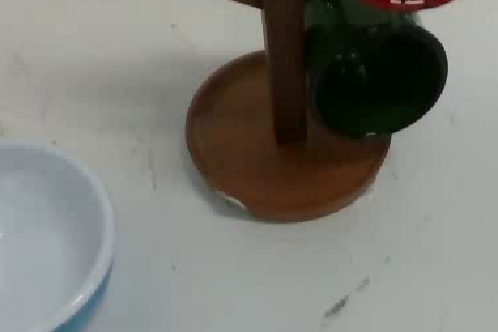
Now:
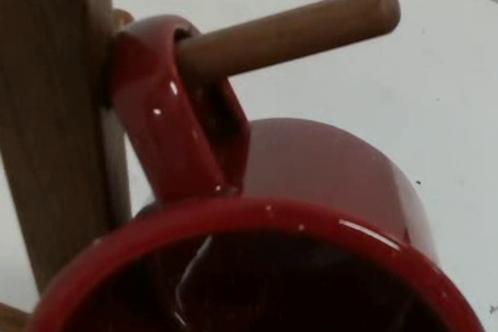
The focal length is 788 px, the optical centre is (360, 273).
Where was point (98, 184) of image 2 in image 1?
out of view
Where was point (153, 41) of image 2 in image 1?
out of view
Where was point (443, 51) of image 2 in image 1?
out of view
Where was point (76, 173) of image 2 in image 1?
out of view
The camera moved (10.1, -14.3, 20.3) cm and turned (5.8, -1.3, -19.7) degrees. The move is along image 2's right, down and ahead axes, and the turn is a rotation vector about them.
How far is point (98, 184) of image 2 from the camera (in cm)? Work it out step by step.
Same point in image 1: out of view, so can't triangulate
Depth by eye ≈ 18.1 cm
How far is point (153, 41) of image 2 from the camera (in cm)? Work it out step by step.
Same point in image 1: out of view, so can't triangulate
Depth by eye ≈ 16.2 cm
